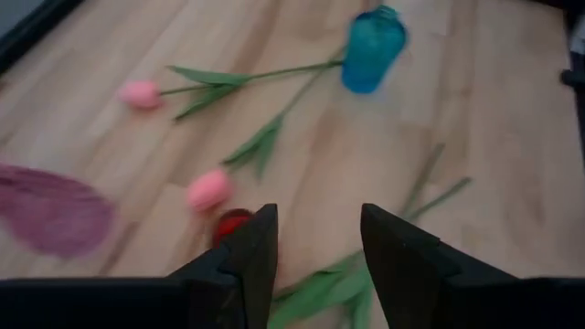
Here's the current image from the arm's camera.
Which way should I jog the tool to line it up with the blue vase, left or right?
Right
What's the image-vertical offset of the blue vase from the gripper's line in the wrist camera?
Up 2.9 inches
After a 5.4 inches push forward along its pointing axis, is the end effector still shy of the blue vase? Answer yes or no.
Yes
